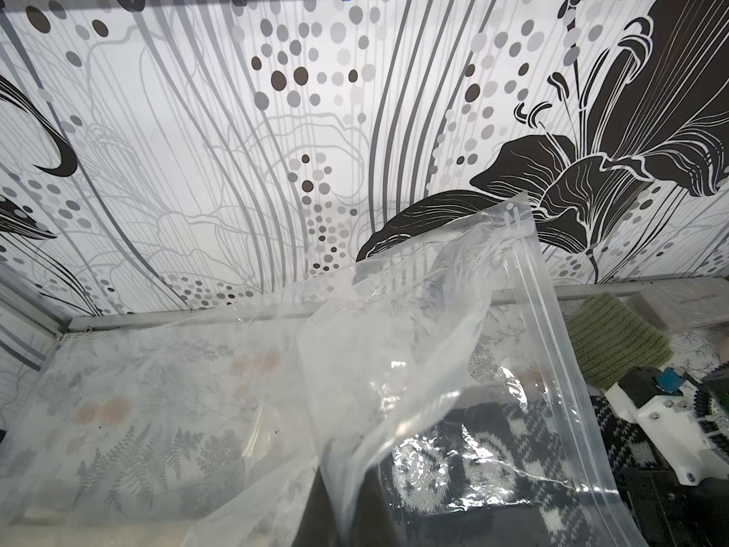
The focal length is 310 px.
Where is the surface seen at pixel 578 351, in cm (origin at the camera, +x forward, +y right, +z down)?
(45.0, 29.4, 10.1)

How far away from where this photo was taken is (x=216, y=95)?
29.0 centimetres

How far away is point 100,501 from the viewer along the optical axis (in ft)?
1.142

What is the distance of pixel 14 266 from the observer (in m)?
0.406

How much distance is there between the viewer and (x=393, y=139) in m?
0.351

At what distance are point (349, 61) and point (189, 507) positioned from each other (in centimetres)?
49.1

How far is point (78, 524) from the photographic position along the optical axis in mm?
334

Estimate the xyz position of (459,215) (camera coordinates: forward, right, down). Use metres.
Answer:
(0.445, 0.132, -0.076)

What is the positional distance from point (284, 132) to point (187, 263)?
253 millimetres

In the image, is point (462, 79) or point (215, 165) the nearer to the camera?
point (462, 79)

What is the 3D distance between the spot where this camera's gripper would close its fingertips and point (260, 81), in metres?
0.308

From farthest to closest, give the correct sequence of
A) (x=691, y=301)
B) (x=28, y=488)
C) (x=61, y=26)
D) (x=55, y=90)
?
(x=691, y=301), (x=28, y=488), (x=55, y=90), (x=61, y=26)

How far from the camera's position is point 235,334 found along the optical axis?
0.482 metres

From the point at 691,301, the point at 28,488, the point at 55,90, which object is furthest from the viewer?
the point at 691,301

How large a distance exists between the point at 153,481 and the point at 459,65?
0.560 m

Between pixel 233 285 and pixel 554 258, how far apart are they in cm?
53.1

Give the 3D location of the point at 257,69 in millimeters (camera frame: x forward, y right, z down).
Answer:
(280, -100, -177)

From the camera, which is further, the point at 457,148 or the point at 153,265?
the point at 153,265

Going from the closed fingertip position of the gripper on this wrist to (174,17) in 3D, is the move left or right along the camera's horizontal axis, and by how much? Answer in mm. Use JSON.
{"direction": "left", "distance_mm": 150}

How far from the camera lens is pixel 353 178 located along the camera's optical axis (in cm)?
38.0

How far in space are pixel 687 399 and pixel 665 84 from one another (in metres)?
0.297

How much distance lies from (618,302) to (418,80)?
42.4 cm

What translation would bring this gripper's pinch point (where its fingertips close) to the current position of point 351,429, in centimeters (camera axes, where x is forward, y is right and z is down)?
(15.7, -0.5, 6.8)

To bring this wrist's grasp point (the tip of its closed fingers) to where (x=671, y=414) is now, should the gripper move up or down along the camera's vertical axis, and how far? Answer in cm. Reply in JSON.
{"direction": "down", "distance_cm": 7.1}

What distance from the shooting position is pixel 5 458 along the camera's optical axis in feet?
1.204

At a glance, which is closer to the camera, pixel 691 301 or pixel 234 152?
pixel 234 152

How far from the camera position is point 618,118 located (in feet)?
1.210
